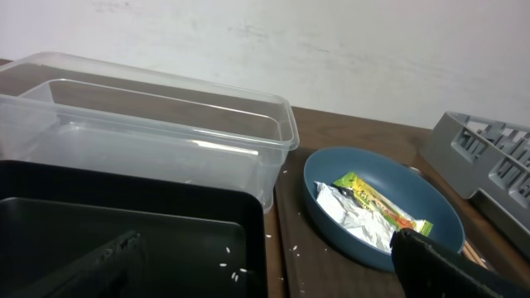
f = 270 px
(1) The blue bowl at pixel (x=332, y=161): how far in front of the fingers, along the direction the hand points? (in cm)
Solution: Estimated 28.8 cm.
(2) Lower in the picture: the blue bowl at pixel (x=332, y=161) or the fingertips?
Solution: In the picture, the fingertips appear lower than the blue bowl at pixel (x=332, y=161).
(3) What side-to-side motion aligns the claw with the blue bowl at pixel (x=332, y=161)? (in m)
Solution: Around 0.099 m to the right.
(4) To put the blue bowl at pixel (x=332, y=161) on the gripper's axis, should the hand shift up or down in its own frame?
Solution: It's down.
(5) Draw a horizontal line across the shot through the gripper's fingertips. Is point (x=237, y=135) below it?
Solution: No.
